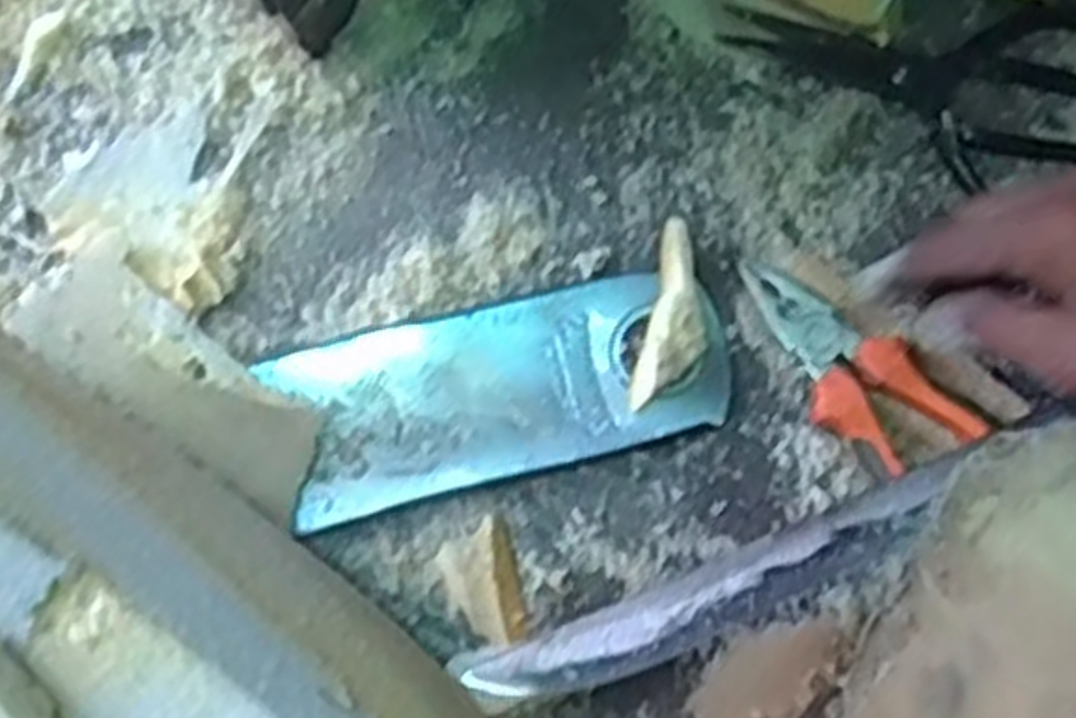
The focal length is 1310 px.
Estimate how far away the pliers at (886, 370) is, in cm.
55.7
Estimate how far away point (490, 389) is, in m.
0.557
